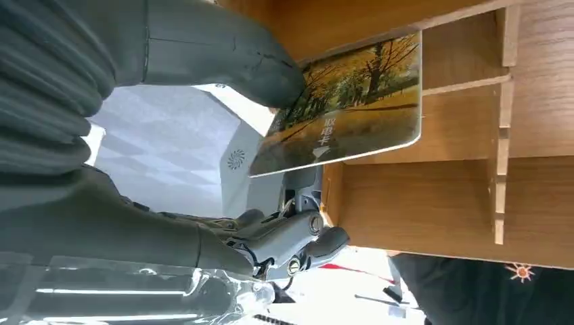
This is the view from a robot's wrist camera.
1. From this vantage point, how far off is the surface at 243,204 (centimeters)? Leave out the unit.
112.9
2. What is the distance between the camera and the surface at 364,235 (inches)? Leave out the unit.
7.8
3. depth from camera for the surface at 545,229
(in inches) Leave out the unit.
6.1
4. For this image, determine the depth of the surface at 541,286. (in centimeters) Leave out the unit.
60.9
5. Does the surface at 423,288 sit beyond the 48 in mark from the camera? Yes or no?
No.
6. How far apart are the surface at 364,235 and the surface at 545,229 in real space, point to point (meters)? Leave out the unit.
0.097
